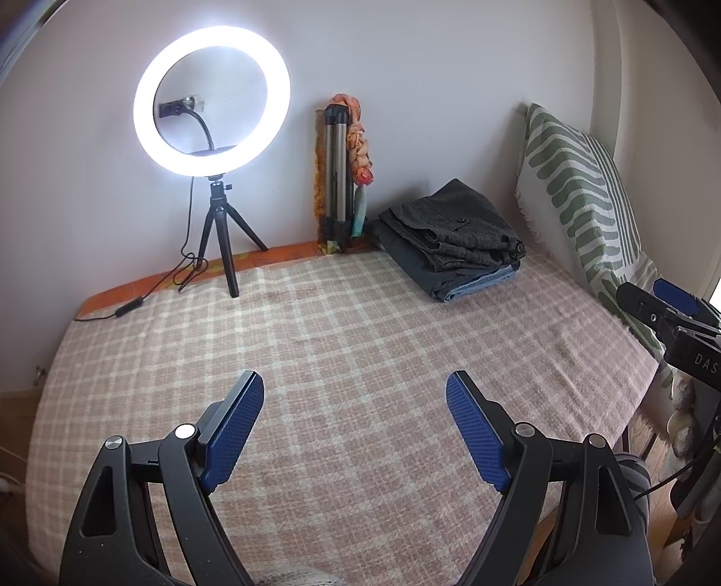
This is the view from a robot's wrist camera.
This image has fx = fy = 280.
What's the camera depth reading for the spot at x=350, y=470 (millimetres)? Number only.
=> 237
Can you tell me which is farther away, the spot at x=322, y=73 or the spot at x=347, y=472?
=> spot at x=322, y=73
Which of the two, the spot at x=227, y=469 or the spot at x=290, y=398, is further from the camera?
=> spot at x=290, y=398
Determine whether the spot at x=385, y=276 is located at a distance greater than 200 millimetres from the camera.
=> yes
